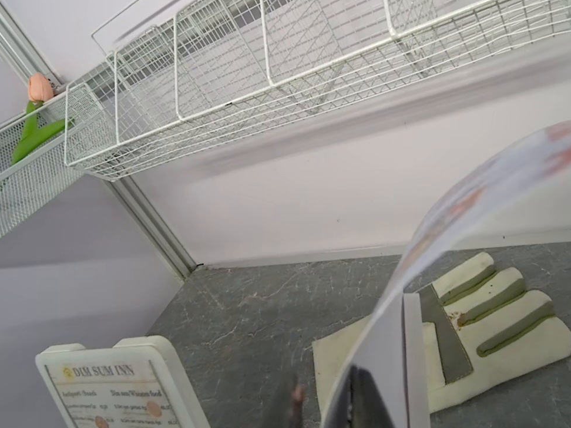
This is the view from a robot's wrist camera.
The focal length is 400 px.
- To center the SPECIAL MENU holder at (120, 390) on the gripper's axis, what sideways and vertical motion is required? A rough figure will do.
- 16 cm left; 19 cm down.
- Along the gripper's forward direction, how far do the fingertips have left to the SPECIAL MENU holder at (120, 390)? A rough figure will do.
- 14 cm.
